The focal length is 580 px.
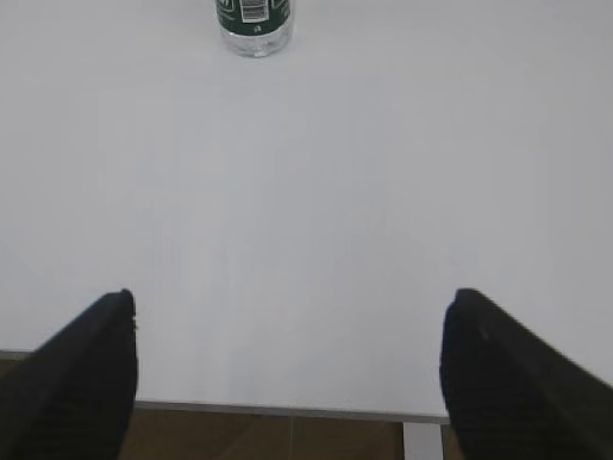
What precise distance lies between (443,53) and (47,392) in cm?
45.5

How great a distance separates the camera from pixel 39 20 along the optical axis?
49.7 centimetres

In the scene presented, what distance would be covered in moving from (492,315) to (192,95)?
388 mm

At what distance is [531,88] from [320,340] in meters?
0.26

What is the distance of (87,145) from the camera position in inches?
16.77

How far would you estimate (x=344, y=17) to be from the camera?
0.50 metres

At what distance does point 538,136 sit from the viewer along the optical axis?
42.9 centimetres

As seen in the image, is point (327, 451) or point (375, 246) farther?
point (327, 451)

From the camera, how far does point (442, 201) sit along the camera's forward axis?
15.73 inches

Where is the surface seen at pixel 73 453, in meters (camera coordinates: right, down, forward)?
(-0.034, 0.032, 0.086)

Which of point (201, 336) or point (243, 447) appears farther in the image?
point (243, 447)

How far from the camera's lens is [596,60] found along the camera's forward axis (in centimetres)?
47.0

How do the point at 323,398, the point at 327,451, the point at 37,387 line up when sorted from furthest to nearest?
the point at 327,451, the point at 323,398, the point at 37,387

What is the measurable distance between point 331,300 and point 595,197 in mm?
195

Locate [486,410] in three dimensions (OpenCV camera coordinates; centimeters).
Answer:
(2.9, 2.9, 9.9)

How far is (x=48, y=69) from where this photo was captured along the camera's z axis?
0.47 m

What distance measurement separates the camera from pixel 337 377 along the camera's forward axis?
33.8cm

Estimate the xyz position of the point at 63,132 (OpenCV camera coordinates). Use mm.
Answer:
(-183, -73, 433)

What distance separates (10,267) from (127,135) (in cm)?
12.4

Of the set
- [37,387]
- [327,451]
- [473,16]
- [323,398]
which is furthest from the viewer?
[327,451]

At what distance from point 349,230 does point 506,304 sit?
0.10 meters

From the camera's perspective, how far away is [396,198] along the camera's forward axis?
40.1 cm

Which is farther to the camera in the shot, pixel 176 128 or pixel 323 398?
pixel 176 128
